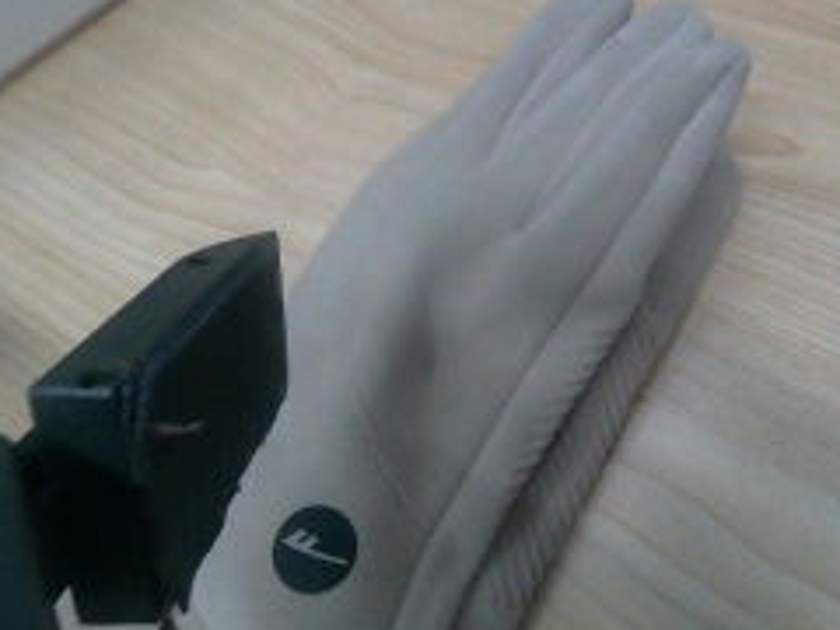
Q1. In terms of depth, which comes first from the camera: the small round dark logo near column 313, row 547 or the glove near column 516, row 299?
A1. the small round dark logo

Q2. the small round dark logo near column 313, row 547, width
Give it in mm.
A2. 16 mm

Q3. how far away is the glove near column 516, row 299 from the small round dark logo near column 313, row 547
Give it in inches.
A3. 2.7 in

